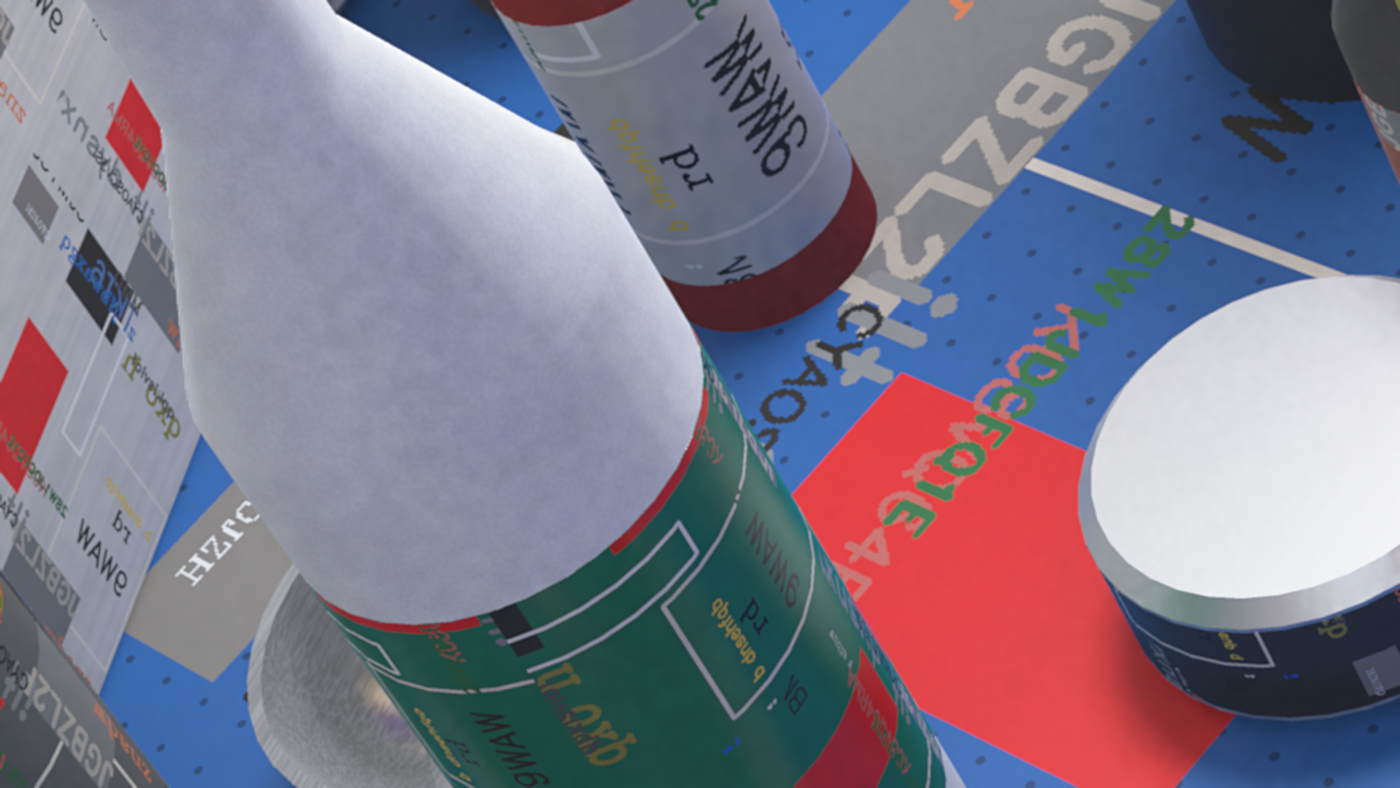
1. What's the range from the camera to the spot at pixel [498, 224] (cm)? Answer in a sentence.
From where the picture was taken, the spot at pixel [498, 224] is about 75.3 cm away.
2. Does the spot at pixel [503, 605] or the spot at pixel [1243, 81] sit farther from the camera? Answer in a sentence.
Of the spot at pixel [503, 605] and the spot at pixel [1243, 81], the one with the larger depth is the spot at pixel [1243, 81].
3. What's the depth to the spot at pixel [735, 583] (cm)? Answer in a sentence.
The camera is separated from the spot at pixel [735, 583] by 80.0 cm.
4. Check whether the spot at pixel [137, 121] lies at a greater depth than the spot at pixel [1254, 561].
yes
5. What is the direct line distance between the spot at pixel [234, 783] and the spot at pixel [1254, 561] (cm)? Answer in a sentence.
Measured in 3D, the distance from the spot at pixel [234, 783] to the spot at pixel [1254, 561] is 23.5 cm.
6. Depth reading at the spot at pixel [234, 783] (cm)? Answer in a sentence.
The spot at pixel [234, 783] lies at roughly 100.0 cm from the camera.
